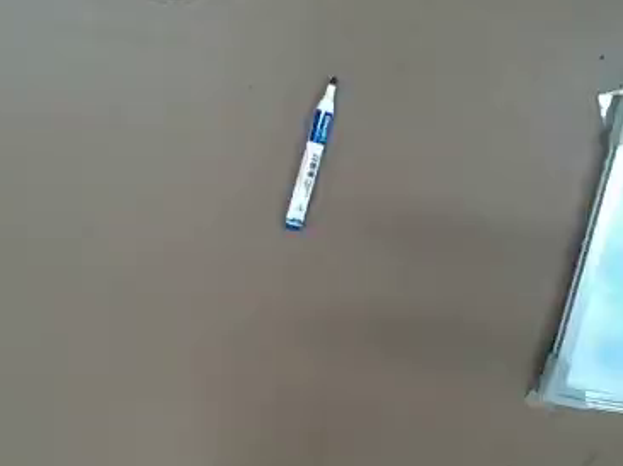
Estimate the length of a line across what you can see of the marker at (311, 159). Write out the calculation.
Real size ≈ 13.5 cm
Edges: (293, 228), (334, 79)
Apparent size = √((334 − 293)² + (228 − 79)²) = 155 px
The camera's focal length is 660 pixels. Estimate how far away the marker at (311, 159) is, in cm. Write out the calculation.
Distance = focal length × real size ÷ apparent size = 660 × 13.5 ÷ 155 = 57.5 cm
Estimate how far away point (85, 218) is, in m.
0.595
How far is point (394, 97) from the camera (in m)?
0.582
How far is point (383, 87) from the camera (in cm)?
58.0
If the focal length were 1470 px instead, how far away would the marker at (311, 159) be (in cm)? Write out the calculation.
Distance = focal length × real size ÷ apparent size = 1470 × 13.5 ÷ 155 = 128.0 cm
